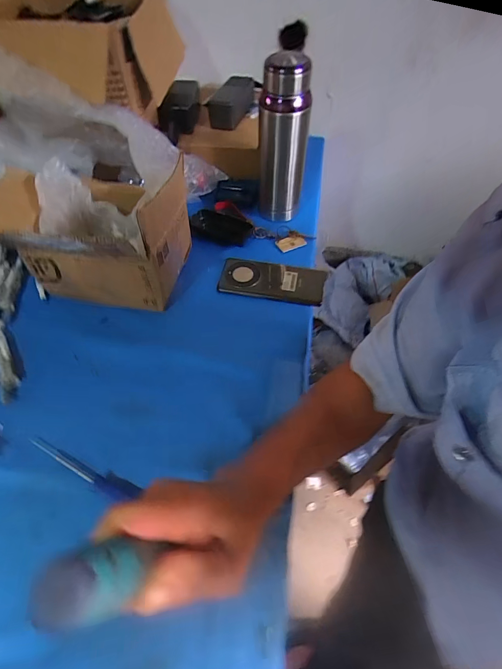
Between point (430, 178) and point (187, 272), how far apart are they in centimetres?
81.1

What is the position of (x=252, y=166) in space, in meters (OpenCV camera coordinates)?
(0.003, -0.328, 0.671)

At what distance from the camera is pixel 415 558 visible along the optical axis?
1.206ft

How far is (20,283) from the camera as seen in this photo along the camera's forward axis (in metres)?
0.522

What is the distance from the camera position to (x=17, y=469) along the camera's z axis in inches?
15.43

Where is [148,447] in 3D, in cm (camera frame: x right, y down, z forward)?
(-12.2, 13.4, 40.9)

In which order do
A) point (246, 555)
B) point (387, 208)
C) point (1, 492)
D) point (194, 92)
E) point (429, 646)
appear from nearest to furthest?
point (246, 555)
point (429, 646)
point (1, 492)
point (194, 92)
point (387, 208)

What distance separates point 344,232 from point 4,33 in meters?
0.840

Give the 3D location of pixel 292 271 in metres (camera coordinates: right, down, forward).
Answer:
(0.066, -0.100, 0.550)

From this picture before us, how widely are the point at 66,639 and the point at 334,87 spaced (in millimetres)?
964

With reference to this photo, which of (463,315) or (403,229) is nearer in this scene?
(463,315)

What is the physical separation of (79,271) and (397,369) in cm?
41.7

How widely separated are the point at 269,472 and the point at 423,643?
24.1 centimetres

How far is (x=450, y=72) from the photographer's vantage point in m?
0.782

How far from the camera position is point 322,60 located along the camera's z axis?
0.686m

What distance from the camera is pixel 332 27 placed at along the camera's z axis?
2.116ft

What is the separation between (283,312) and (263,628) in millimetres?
367

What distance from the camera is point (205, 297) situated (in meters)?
0.538

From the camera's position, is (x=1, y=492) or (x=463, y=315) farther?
(x=1, y=492)

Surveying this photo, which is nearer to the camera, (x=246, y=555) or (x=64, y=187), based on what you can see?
(x=246, y=555)

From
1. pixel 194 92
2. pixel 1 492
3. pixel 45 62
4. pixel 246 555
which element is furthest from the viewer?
pixel 194 92

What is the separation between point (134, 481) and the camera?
1.262 feet

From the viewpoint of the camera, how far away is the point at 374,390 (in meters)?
0.353
